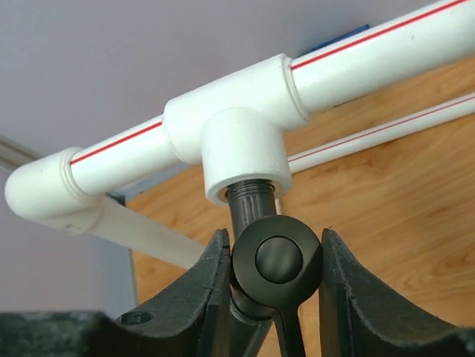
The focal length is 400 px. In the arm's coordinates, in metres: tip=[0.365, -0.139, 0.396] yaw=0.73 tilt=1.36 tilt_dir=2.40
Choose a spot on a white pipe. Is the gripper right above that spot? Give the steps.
White pipe: at (461, 26)
Spot straight below the gripper: (420, 337)
Error right in the image ≈ 0.075 m
Error up in the image ≈ 0.075 m
Image right, in the arm's axes = (cos(yaw), sin(yaw)) = (cos(0.73), sin(0.73)) = (0.745, 0.667)
Image up, in the arm's axes = (-sin(yaw), cos(yaw)) = (-0.667, 0.745)
Move = error right * image right + error up * image up = 0.075 * (0.745, 0.667) + 0.075 * (-0.667, 0.745) = (0.006, 0.106) m
New position = tip + move = (0.365, -0.139) + (0.006, 0.106) = (0.371, -0.033) m
Distance to move = sqrt(0.006^2 + 0.106^2) = 0.106 m
Lined up (within 0.02 m)? 0.106 >= 0.02, so no
